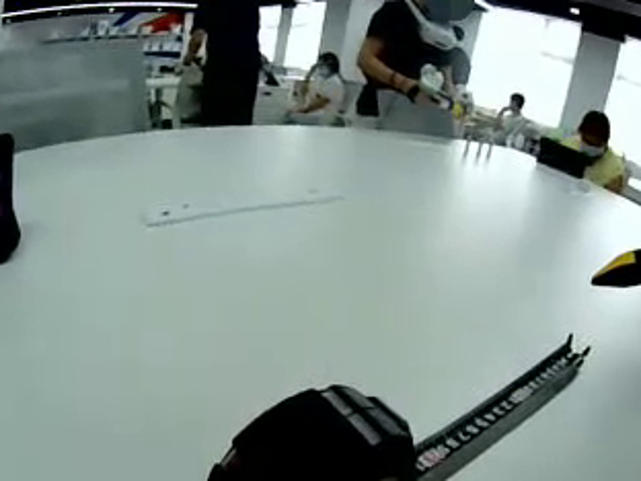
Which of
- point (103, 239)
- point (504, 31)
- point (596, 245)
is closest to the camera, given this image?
point (103, 239)

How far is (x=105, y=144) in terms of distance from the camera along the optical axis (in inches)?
34.13

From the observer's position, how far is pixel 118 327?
0.301 metres

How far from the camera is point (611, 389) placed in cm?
30.7

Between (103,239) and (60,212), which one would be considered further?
(60,212)

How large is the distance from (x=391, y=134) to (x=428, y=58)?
339 mm

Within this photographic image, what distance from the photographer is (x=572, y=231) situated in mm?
767

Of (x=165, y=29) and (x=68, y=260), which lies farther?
(x=165, y=29)

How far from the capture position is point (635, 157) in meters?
4.189

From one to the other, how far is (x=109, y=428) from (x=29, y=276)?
0.739 ft

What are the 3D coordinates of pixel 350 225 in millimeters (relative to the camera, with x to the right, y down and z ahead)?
(37, -20, 557)

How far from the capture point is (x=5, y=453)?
0.179m

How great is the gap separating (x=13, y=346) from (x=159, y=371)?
0.417 feet

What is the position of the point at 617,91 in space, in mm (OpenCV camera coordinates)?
(3506, -2070, 4240)

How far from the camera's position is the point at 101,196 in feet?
1.834

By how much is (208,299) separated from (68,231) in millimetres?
234

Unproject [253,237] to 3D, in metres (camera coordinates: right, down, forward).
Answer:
(-0.074, -0.005, 0.481)

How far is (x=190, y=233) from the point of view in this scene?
0.470 m

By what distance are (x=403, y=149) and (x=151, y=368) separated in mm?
1041

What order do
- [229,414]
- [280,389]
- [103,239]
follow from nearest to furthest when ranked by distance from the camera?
1. [229,414]
2. [280,389]
3. [103,239]

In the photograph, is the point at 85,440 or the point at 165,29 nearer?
the point at 85,440

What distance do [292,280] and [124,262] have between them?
0.167 m

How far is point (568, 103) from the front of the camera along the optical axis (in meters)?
4.758
